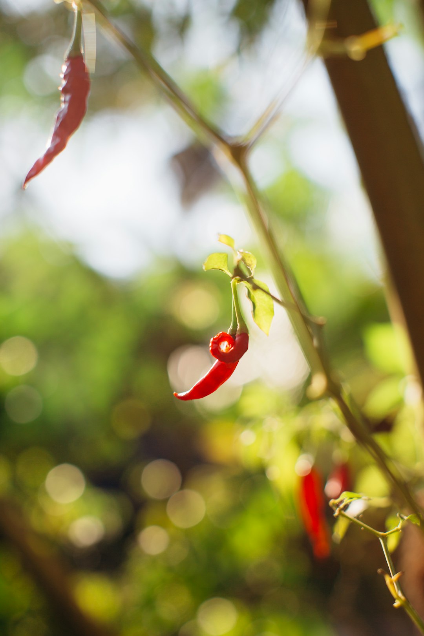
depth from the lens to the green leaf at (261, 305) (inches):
10
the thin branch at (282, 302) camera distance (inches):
10
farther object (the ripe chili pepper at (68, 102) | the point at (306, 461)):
point at (306, 461)
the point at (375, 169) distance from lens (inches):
14
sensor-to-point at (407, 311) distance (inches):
14
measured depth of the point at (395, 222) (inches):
14
